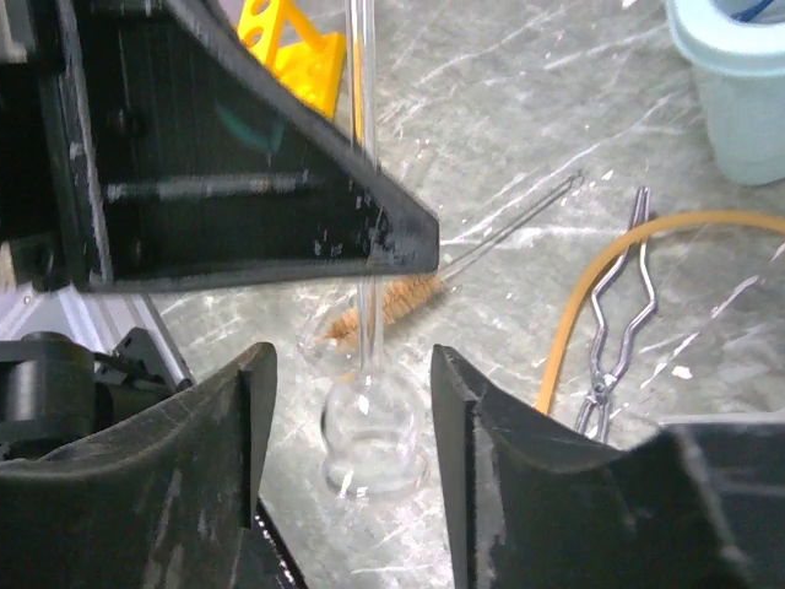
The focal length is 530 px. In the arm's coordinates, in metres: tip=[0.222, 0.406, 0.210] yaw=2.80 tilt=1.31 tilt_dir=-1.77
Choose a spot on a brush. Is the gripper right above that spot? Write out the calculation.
Brush: at (344, 328)
Where the gripper would land: (523, 442)
Gap right in the picture ≈ -0.105 m
Gap up in the picture ≈ 0.077 m
Picture right, in the arm's axes = (cos(yaw), sin(yaw)) = (cos(2.80), sin(2.80)) = (-0.942, 0.335)
Picture up, in the arm's axes = (-sin(yaw), cos(yaw)) = (-0.335, -0.942)
Move = gap right × picture right + gap up × picture up = -0.105 × (-0.942, 0.335) + 0.077 × (-0.335, -0.942) = (0.073, -0.108) m
New position = tip + move = (0.222, 0.406) + (0.073, -0.108) = (0.295, 0.298) m
Distance to move = √(0.073² + (-0.108)²) = 0.130 m
Lined up (within 0.02 m)? 0.130 ≥ 0.02, so no
